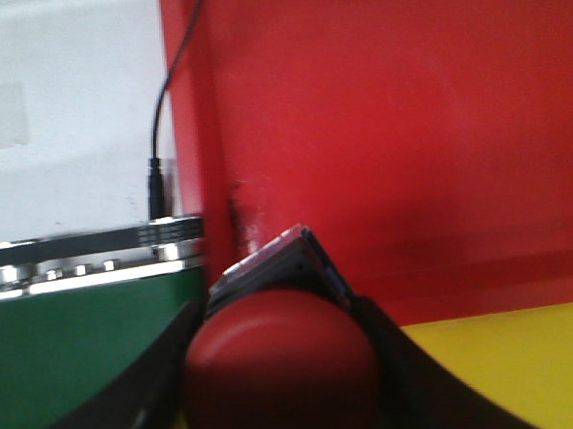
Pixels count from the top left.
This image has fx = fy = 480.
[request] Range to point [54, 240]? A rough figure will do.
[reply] About 24 cm from the camera.
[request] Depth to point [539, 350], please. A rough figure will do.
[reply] That's 29 cm.
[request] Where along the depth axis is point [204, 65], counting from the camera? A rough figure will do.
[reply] It's 28 cm away.
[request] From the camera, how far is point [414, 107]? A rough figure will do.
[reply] Maybe 29 cm.
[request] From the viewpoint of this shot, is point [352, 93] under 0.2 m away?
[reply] No
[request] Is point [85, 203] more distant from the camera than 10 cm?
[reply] Yes
